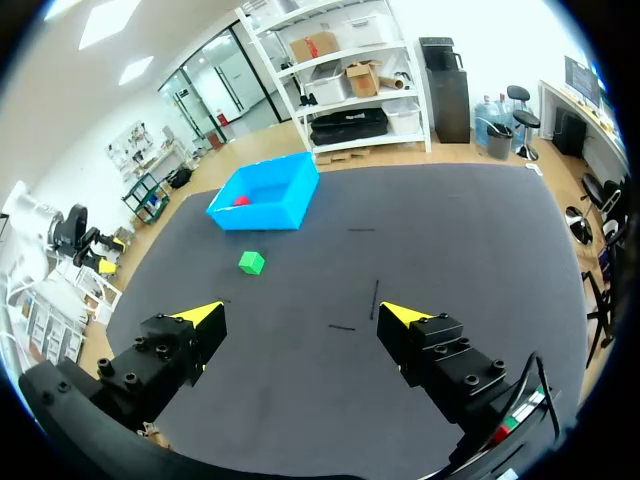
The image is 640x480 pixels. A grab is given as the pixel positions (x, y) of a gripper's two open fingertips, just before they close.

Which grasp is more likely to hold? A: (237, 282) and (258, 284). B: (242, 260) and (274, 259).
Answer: B

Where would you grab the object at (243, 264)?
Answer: [[244, 281], [264, 250]]

